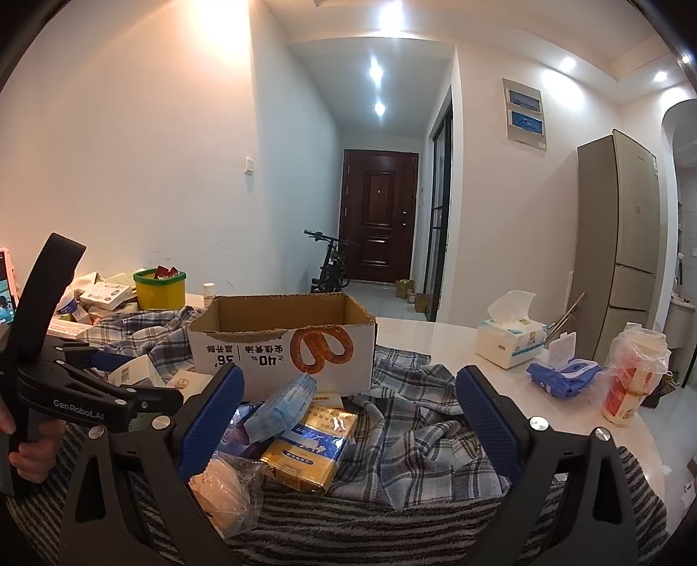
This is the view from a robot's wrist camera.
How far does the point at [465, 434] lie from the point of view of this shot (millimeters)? I'd estimate 229 millimeters.
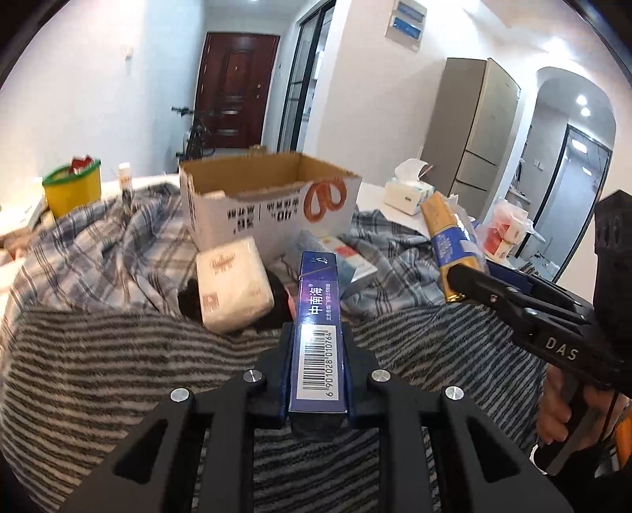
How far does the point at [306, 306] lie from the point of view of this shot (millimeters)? I'd estimate 110 millimeters.
